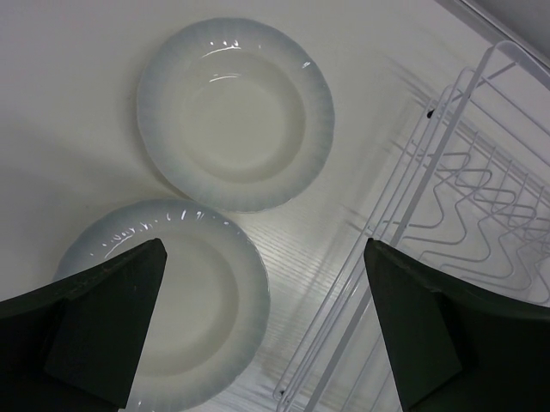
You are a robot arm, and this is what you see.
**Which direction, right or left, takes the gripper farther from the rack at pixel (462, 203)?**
left

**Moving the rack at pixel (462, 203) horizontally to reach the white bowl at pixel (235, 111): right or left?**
left

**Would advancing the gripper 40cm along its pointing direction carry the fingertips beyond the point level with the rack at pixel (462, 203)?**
yes

